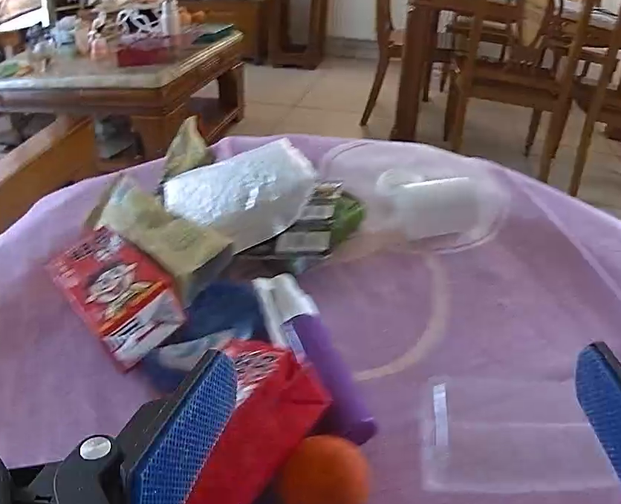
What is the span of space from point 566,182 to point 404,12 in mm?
1935

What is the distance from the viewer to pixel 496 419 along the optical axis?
206mm

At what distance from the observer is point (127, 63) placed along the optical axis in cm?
165.0

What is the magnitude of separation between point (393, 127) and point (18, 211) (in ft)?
6.086

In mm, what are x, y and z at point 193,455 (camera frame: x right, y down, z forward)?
(-27, 44, 91)

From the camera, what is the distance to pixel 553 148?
5.331 feet

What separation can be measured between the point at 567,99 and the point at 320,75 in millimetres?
1828

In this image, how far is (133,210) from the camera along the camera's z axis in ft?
0.939

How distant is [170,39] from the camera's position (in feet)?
5.688

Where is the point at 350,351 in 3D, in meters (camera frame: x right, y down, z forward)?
(0.021, 0.055, 0.248)

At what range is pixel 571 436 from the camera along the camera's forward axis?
191 mm

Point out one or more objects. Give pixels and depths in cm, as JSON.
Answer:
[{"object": "silver bag", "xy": [237, 192], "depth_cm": 28.9}, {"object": "red-and-white carton", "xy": [119, 296], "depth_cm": 22.4}, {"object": "orange", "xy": [324, 478], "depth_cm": 15.5}, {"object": "red box", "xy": [253, 445], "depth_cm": 15.2}]

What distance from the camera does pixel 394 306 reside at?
0.275 m

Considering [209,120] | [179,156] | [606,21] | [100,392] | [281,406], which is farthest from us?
[209,120]

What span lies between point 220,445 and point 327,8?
3516 millimetres

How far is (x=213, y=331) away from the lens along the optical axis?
240 mm

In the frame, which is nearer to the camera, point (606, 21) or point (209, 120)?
point (606, 21)

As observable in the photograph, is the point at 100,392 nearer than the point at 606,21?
Yes
